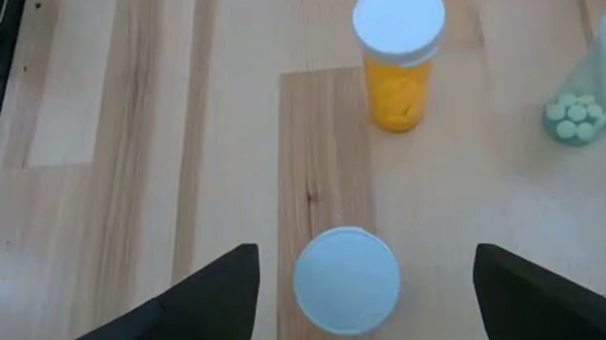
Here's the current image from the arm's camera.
The distance between the lens and the spot at (225,148) is 7.6 in.
The spot at (69,65) is at a depth of 8.8 in.
From the viewpoint of this photo, the spot at (335,58) is 7.8 in away.
The segment joining the spot at (589,71) and the spot at (69,65) has a length of 8.9 in.
The camera sees the spot at (124,247) at a depth of 7.3 in.
Relative to the camera, the spot at (568,292) sits at a depth of 2.8 in.
The real-world distance between the spot at (225,148) and the spot at (568,292) is approximately 5.8 in.
